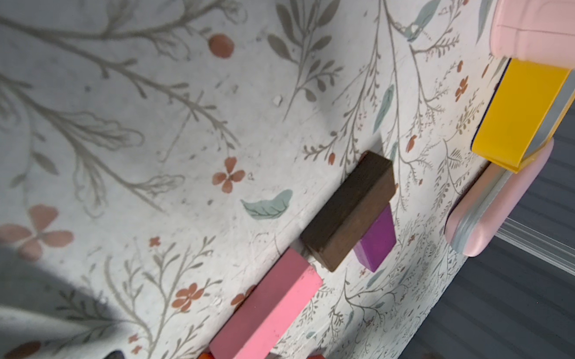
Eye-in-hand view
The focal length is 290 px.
Of point 39,87 and point 171,334, the one in front from the camera's view is point 39,87.
Of point 198,260 and point 424,120, the one in front from the camera's view is point 198,260.
Of point 232,357 and point 247,120, the one in front from the camera's view is point 247,120.
The distance from point 424,120 to point 232,357 is 0.18 meters.
In the real scene, point 198,260 and point 5,75 are separated by 0.07 meters, point to point.
The distance from the camera to point 5,75 is 0.06 meters.
